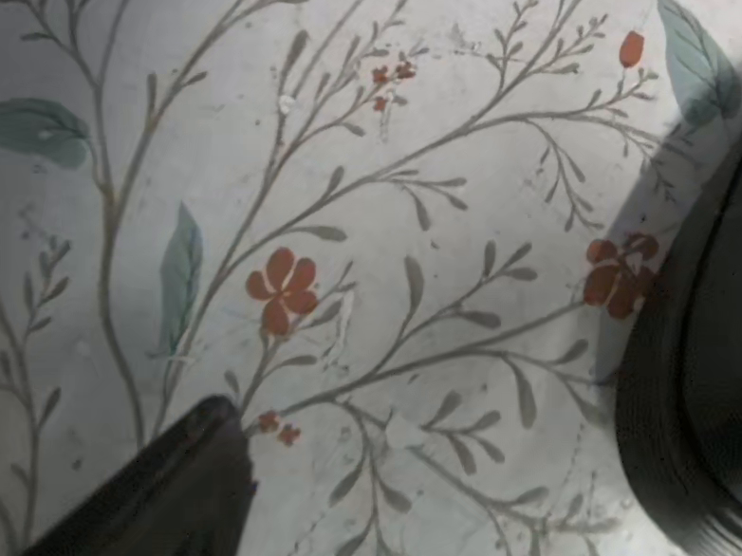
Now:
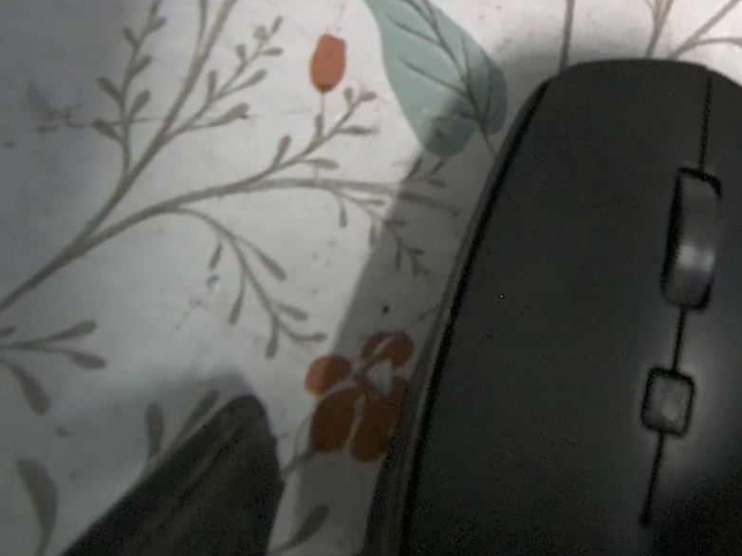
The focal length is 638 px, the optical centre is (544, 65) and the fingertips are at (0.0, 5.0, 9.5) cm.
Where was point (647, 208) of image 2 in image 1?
out of view
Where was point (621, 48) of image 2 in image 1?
out of view
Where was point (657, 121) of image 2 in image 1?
out of view
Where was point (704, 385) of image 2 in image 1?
out of view
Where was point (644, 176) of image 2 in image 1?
out of view
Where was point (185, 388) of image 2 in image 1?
[511, 237]
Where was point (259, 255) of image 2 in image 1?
[570, 162]
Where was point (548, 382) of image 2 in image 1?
out of view
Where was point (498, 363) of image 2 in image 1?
out of view
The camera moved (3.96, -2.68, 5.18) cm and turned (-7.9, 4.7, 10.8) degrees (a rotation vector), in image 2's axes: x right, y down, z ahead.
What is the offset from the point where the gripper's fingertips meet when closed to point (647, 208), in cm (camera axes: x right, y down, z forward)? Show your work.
Same point in image 1: out of view, so can't triangulate
Depth ≈ 8.7 cm
Right of the camera = (x - centre x) * depth / focal length = (647 - 544) * 8.7 / 638 = 1.4 cm
Down from the camera = (y - centre y) * depth / focal length = (208 - 65) * 8.7 / 638 = 1.9 cm
From the fingertips = (right, down, depth) - fingertips = (1.4, 1.9, 8.7) - (0.0, 5.0, 9.5) = (1.4, -3.1, -0.8) cm
Is that point where the fingertips would close? no
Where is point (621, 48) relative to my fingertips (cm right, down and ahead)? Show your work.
Same point in image 1: out of view, so can't triangulate
Depth ≈ 10.8 cm
Right of the camera = (x - centre x) * depth / focal length = (621 - 544) * 10.8 / 638 = 1.3 cm
Down from the camera = (y - centre y) * depth / focal length = (48 - 65) * 10.8 / 638 = -0.3 cm
From the fingertips = (right, down, depth) - fingertips = (1.3, -0.3, 10.8) - (0.0, 5.0, 9.5) = (1.3, -5.3, 1.3) cm
Is that point where the fingertips would close? no
